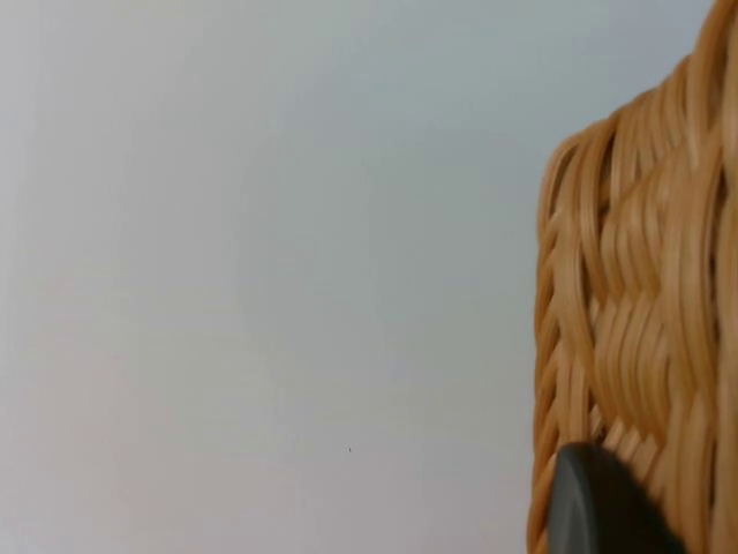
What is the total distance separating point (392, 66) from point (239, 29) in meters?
0.064

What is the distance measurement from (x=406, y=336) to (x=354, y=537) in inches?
2.92

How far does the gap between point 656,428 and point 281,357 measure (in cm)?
16.5

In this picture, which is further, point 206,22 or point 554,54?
point 554,54

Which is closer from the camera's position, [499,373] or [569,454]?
[569,454]

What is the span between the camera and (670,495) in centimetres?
9.5

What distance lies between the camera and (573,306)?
12.4 cm

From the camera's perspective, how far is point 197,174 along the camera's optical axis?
0.253 meters

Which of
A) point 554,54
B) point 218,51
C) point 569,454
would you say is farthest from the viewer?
point 554,54

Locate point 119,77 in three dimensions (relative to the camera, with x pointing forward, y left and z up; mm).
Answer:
(250, 89, 74)

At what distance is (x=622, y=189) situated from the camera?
11.7 cm

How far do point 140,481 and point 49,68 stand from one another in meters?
0.141

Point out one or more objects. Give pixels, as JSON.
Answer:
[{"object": "woven wall", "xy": [634, 324]}]

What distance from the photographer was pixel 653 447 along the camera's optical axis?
0.334 ft

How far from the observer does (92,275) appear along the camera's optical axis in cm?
23.2

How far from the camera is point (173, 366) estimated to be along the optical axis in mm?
236

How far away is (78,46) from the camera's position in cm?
24.7

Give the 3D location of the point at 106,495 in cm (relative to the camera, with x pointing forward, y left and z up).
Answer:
(22.0, 8.2, -6.4)
